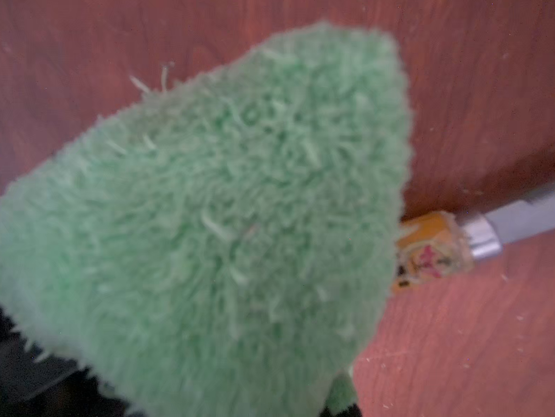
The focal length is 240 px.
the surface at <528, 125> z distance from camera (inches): 3.3
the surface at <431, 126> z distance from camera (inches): 3.5
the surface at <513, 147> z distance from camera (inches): 3.4
